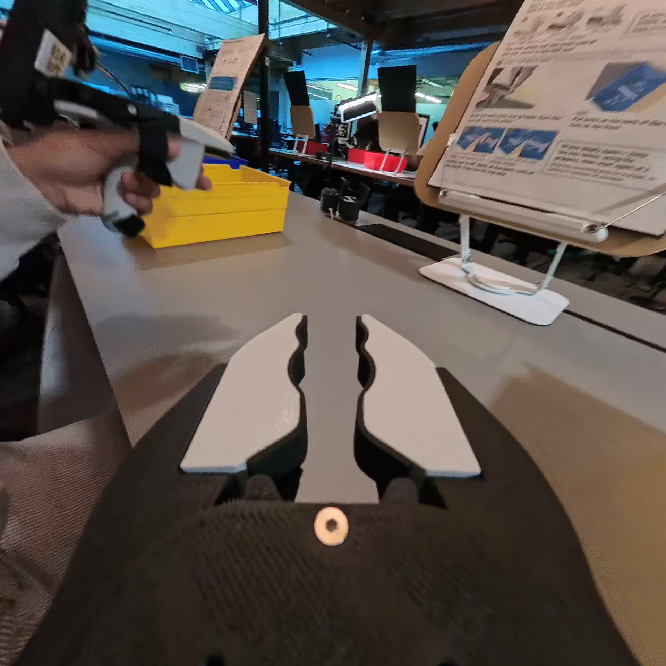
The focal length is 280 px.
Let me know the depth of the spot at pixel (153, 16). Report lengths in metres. 4.580 m, roughly.
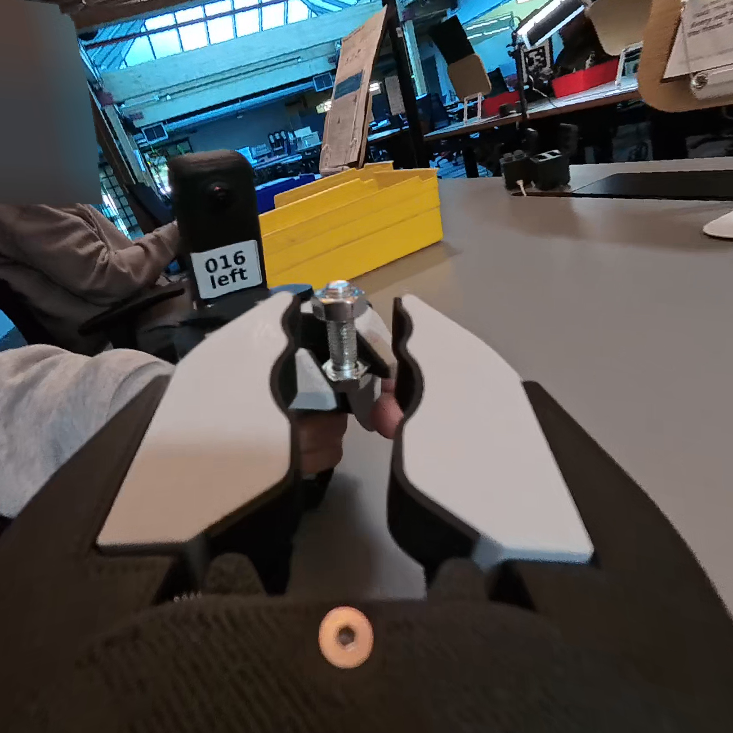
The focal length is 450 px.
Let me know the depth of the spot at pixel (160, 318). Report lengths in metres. 1.076 m, roughly.
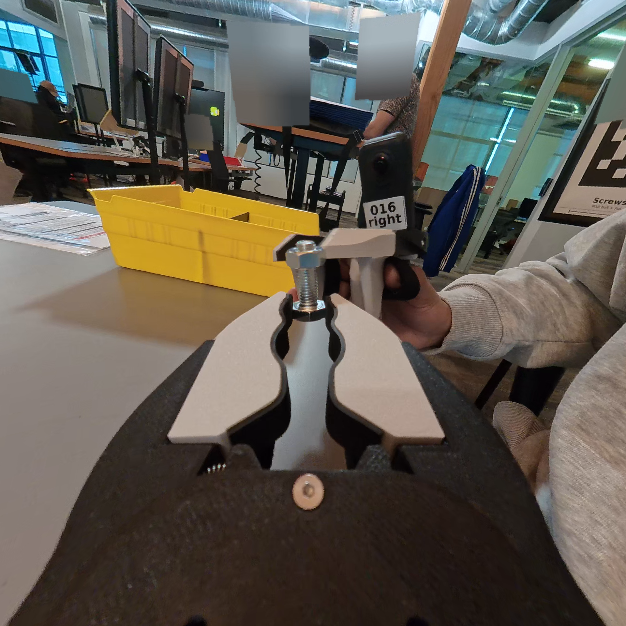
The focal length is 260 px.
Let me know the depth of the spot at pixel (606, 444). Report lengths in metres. 0.170 m, roughly.
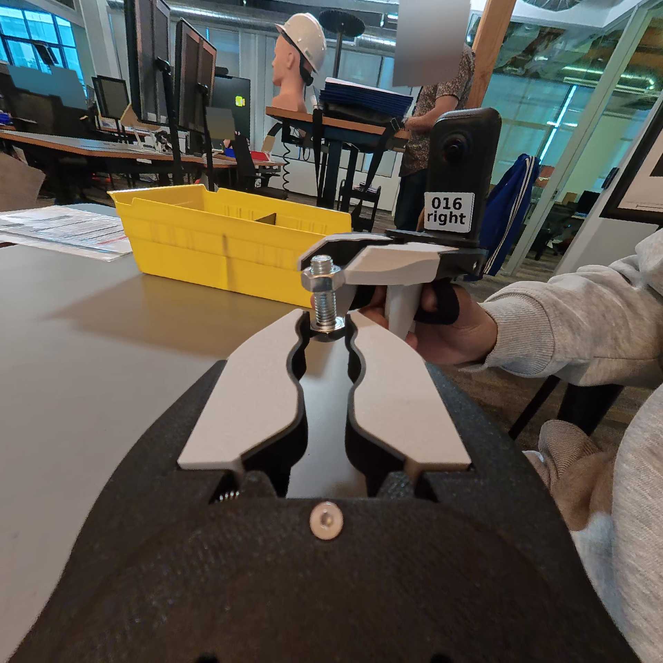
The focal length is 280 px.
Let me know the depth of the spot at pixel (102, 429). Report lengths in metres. 0.190 m, roughly.
